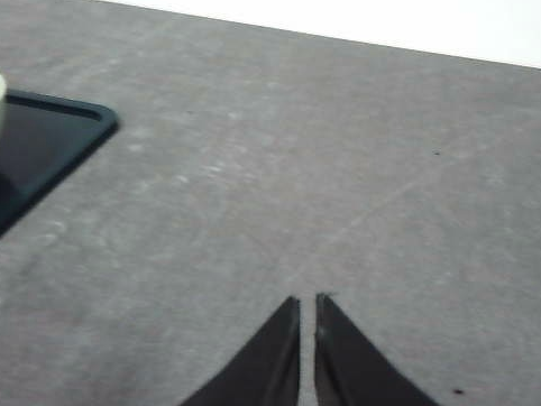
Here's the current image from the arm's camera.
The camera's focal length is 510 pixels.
* **the point at (410,91) depth value:** 22 inches
* **the point at (471,367) distance from lens:** 10 inches
* **the point at (401,194) camera depth:** 15 inches
* **the point at (514,167) depth:** 17 inches
* **measured distance the point at (471,367) to the point at (410,91):** 15 inches
* **the point at (225,345) depth estimate:** 10 inches
* **depth to the point at (172,312):** 11 inches
